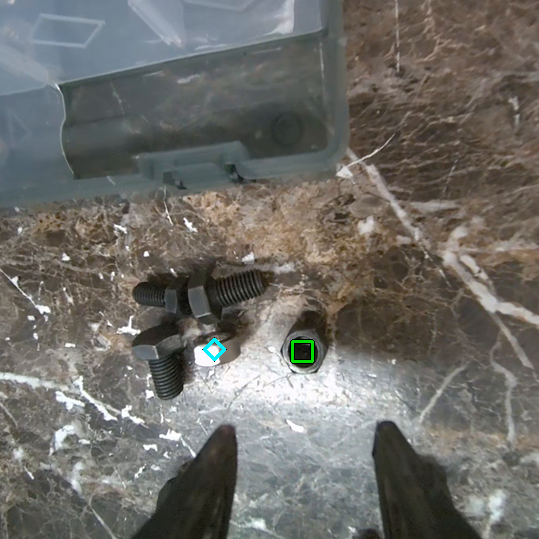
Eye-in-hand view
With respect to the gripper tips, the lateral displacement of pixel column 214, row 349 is 1.7 inches left.
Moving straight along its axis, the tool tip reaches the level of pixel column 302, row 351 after 2.1 inches.
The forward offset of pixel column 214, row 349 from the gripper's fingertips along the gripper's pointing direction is 1.9 inches.
